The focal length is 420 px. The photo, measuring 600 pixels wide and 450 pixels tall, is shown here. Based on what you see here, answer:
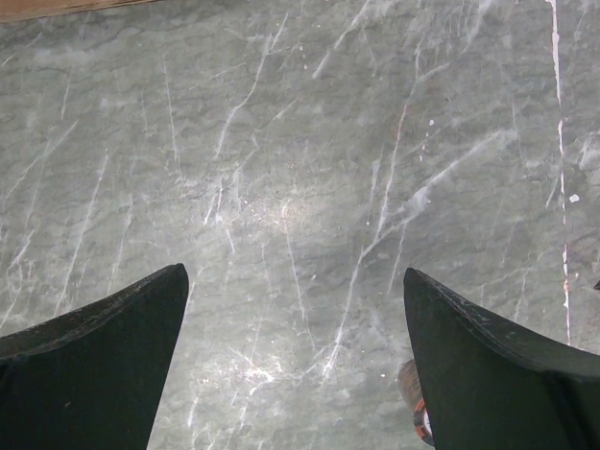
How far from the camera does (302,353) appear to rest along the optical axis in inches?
13.52

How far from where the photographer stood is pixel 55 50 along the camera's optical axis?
14.05 inches

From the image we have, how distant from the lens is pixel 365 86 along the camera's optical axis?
1.096 ft

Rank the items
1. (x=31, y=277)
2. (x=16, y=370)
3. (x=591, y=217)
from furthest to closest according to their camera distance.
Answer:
(x=31, y=277)
(x=591, y=217)
(x=16, y=370)

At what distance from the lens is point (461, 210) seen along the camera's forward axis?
329 mm

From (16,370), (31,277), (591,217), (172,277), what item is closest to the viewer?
(16,370)

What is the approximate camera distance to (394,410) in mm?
338

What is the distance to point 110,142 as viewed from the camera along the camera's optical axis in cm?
35.4

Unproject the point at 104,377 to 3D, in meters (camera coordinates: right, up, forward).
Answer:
(-0.043, -0.033, 0.091)

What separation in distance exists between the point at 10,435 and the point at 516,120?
358mm

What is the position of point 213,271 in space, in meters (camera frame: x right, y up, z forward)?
(-0.072, -0.039, 0.349)

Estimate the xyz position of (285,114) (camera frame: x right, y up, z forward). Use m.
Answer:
(-0.012, 0.090, 0.340)

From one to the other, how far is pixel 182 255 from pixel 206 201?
5.0 centimetres

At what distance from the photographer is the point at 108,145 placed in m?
0.355

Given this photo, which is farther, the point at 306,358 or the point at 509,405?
the point at 306,358

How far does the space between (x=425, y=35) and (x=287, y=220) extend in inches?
7.29

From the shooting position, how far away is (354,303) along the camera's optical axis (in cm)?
33.9

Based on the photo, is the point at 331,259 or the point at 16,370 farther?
the point at 331,259

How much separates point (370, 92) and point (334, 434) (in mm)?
283

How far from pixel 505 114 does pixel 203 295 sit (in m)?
0.287

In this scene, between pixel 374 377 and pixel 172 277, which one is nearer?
pixel 172 277

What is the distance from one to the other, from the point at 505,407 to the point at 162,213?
1.054ft

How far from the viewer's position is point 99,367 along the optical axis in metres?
0.089
